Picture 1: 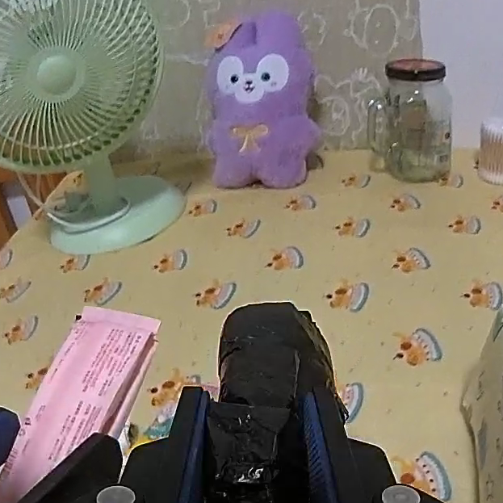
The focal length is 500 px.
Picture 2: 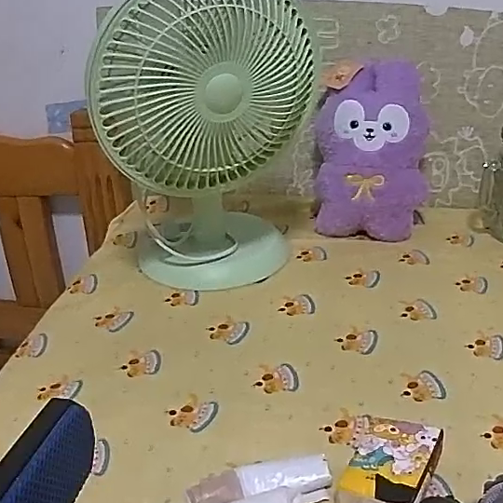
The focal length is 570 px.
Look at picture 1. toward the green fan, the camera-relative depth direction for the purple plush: closer
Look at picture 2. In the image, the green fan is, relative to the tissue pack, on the left.
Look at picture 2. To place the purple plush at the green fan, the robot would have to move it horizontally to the left in the image.
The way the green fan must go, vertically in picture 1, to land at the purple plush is down.
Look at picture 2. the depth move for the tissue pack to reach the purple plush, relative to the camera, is farther
